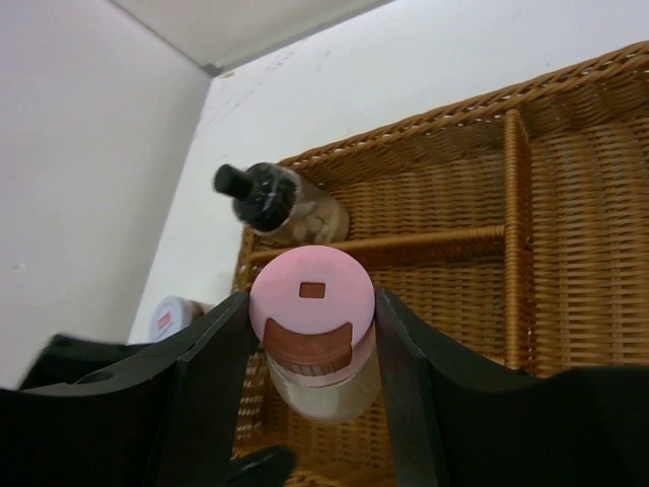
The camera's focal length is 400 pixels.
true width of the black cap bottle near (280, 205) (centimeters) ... 6.0
